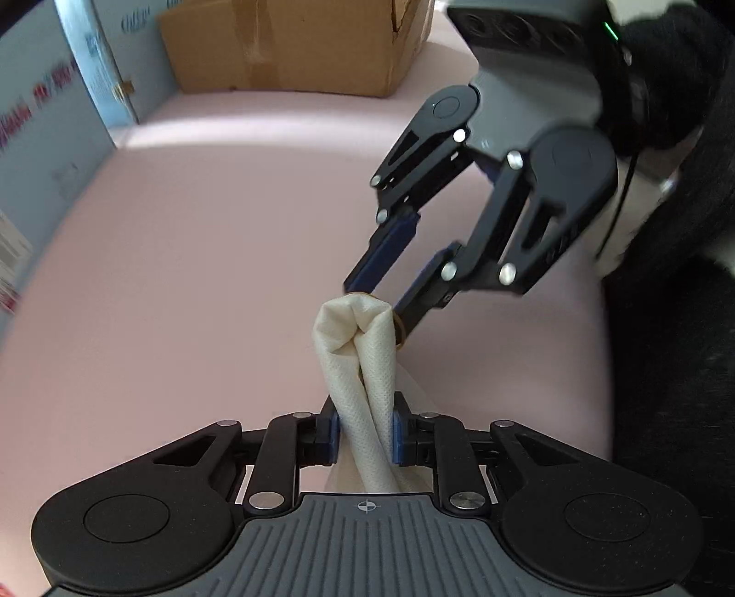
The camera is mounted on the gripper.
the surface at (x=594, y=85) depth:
8 centimetres
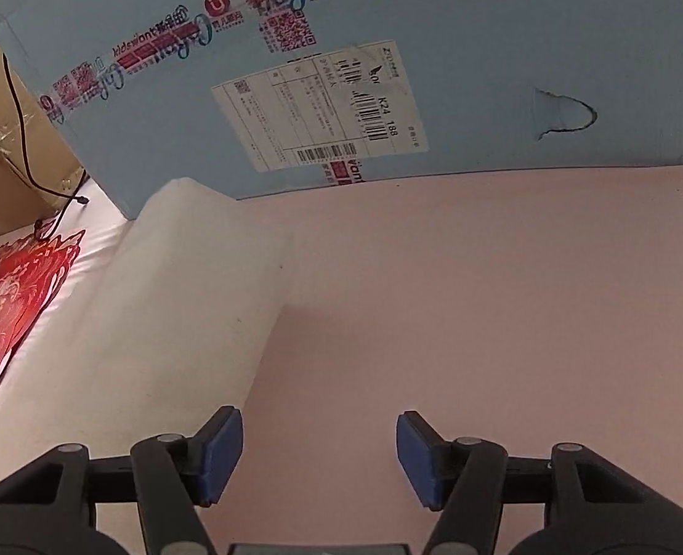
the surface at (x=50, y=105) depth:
32 centimetres
